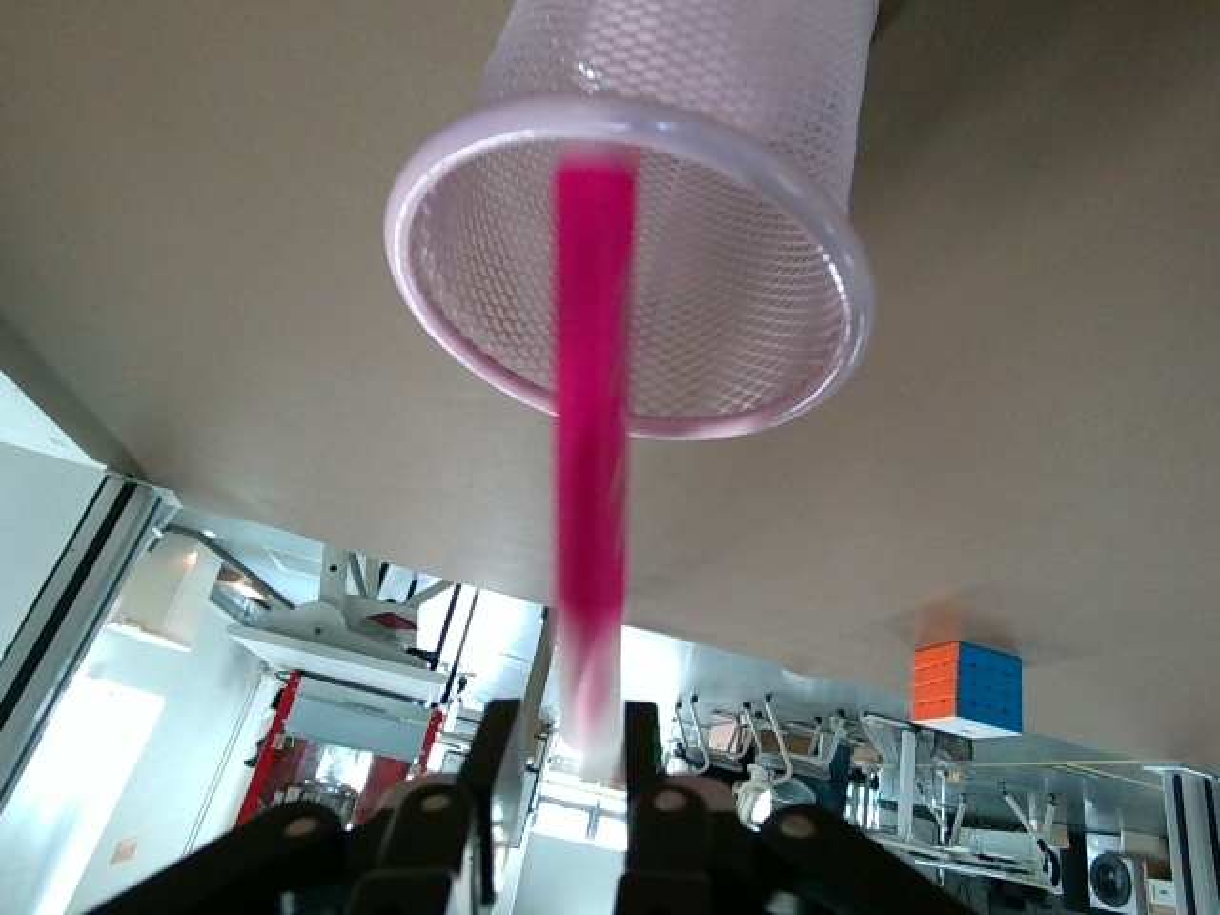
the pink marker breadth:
1.3cm
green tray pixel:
Not in view
